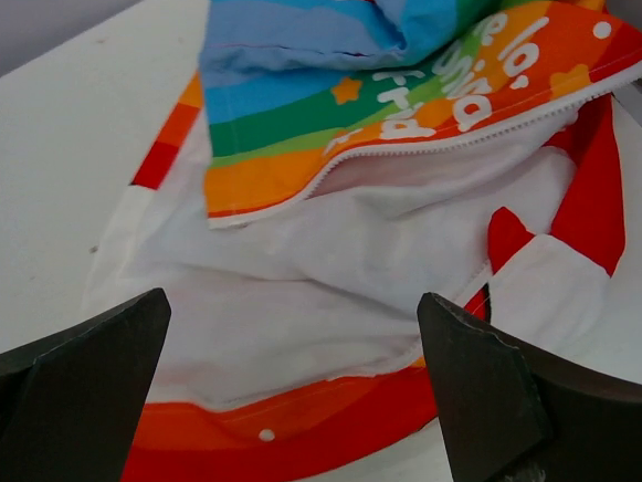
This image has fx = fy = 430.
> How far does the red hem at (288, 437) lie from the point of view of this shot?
~244 mm
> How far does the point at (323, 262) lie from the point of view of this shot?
~253 mm
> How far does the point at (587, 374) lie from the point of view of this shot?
~83 mm
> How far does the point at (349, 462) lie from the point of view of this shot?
~240 mm
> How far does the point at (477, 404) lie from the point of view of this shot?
~102 mm
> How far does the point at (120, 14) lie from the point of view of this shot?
~406 mm
